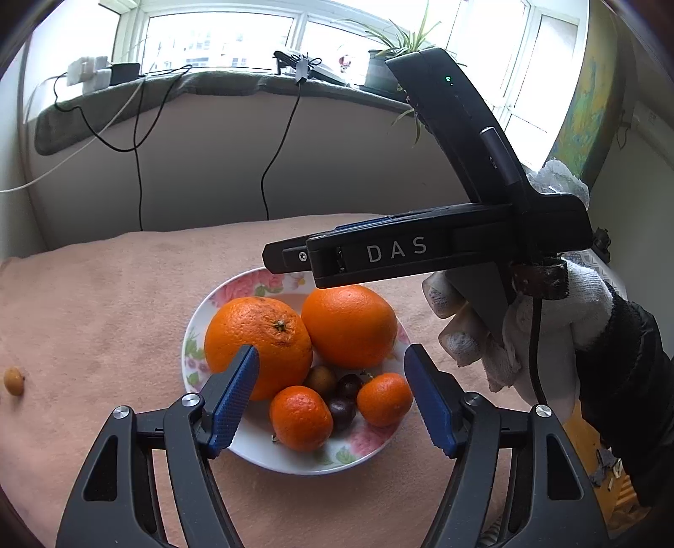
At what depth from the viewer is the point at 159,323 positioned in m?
0.193

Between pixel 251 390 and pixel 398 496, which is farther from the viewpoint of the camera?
pixel 398 496

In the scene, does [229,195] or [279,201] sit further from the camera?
[279,201]

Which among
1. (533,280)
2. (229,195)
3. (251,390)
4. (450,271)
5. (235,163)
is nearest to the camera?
(533,280)

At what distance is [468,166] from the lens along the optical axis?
0.086 m

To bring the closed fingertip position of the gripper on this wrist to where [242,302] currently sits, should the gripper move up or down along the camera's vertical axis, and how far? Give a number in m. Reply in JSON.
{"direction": "up", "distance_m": 0.020}

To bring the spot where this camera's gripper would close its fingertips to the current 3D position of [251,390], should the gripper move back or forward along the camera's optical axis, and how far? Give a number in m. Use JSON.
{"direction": "back", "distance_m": 0.027}

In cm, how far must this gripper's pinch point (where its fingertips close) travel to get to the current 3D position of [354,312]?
4.7

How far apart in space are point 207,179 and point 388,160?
14.63 inches

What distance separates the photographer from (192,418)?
6.5 cm

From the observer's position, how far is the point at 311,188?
485 mm

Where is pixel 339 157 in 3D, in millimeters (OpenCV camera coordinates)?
(15, -236, 463)

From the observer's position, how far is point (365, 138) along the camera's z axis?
45.6cm

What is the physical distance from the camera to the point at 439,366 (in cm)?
23.0

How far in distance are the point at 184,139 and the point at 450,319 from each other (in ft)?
1.502

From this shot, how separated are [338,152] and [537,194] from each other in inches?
17.37

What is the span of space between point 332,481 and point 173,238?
11.95 inches

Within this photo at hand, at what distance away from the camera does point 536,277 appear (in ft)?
0.239

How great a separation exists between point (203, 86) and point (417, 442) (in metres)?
0.507

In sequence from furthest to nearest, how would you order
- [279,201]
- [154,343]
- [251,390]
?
[279,201], [154,343], [251,390]

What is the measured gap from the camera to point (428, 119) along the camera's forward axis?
88 millimetres

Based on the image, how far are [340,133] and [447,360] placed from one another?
41.4 centimetres

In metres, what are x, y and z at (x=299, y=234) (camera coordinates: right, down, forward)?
(-0.042, -0.060, 0.334)

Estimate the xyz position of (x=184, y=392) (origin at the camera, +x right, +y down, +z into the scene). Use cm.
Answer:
(-11.3, 8.6, 16.2)

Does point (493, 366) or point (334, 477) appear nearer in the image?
point (493, 366)

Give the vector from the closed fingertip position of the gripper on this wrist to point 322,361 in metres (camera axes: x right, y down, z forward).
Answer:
(-0.007, 0.026, 0.057)

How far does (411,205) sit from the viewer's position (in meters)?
0.640
